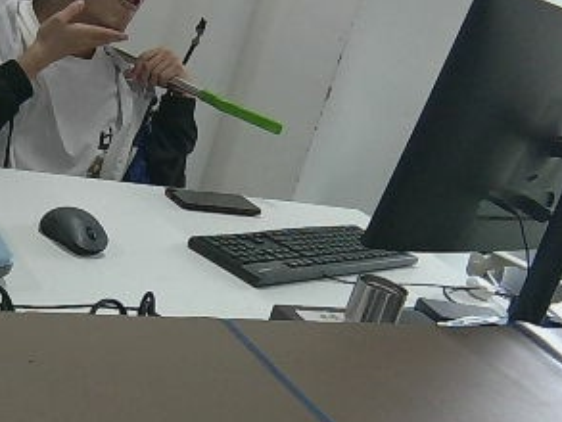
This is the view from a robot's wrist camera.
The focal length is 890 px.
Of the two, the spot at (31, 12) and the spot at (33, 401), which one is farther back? The spot at (31, 12).
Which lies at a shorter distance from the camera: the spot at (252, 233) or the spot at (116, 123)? The spot at (252, 233).
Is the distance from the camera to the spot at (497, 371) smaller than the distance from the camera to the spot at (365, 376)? Nope.
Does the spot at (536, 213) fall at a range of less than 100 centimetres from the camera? Nope.
